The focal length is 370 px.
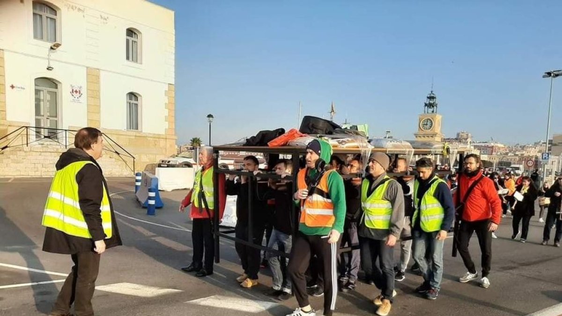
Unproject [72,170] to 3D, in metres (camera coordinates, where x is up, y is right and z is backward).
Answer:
(-0.12, -1.94, -3.46)

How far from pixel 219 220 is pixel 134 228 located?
14.5ft

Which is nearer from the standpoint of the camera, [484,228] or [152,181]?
[484,228]

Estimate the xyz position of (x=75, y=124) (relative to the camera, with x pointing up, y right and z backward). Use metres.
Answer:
(1.92, -11.91, -21.58)

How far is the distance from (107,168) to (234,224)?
586 inches

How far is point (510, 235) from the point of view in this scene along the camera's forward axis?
9641 mm

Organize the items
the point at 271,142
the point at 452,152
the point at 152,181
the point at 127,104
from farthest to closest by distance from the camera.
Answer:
the point at 127,104
the point at 152,181
the point at 452,152
the point at 271,142

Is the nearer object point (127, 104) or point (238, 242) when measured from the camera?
point (238, 242)

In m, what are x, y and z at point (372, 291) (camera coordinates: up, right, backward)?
(-1.83, 1.25, -5.08)

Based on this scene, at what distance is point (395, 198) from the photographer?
4270 mm

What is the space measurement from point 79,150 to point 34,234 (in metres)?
5.70

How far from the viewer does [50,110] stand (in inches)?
826

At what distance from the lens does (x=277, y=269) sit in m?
4.80

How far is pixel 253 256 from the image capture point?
509 centimetres

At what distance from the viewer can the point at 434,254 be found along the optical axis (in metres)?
4.81

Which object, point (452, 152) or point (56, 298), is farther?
point (452, 152)

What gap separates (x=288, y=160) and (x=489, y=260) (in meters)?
3.27

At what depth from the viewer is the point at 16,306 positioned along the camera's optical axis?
13.9 feet

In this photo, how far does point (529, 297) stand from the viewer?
5047 millimetres

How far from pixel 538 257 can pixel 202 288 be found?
6.57m

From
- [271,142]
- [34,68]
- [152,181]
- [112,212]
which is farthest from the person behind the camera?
[34,68]

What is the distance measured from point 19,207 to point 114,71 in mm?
14624

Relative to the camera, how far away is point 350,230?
17.8 ft
